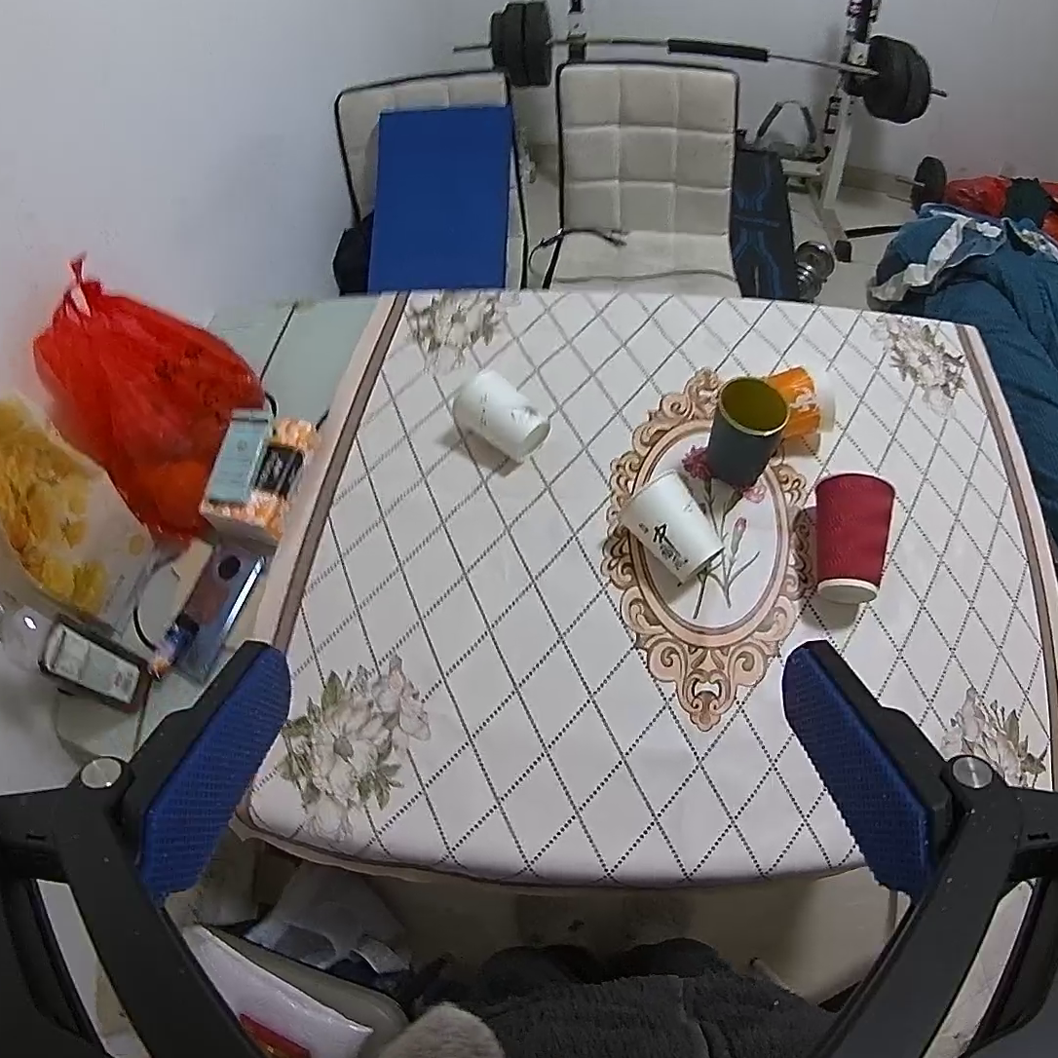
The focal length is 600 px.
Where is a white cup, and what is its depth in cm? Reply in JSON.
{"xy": [668, 526], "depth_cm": 52.6}
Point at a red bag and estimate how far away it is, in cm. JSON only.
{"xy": [132, 383], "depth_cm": 53.6}
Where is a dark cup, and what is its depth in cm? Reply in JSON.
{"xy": [748, 432], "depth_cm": 52.1}
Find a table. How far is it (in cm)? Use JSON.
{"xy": [532, 734], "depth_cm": 48.9}
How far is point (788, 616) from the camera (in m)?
0.526
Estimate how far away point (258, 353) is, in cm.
78.5
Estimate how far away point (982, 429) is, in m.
0.619
